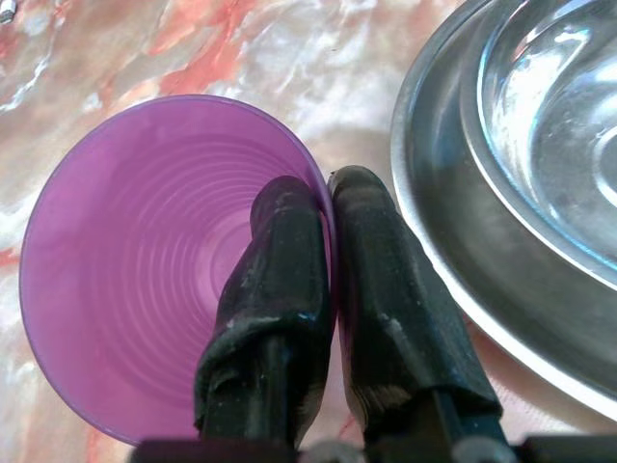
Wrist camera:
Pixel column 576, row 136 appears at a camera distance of 15.5 centimetres.
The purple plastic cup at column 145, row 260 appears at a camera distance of 13.7 centimetres.
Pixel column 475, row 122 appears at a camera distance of 12.7 centimetres.
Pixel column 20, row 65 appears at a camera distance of 36.1 centimetres.
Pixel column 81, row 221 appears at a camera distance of 11.9 centimetres.
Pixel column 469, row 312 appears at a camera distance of 12.3 centimetres.
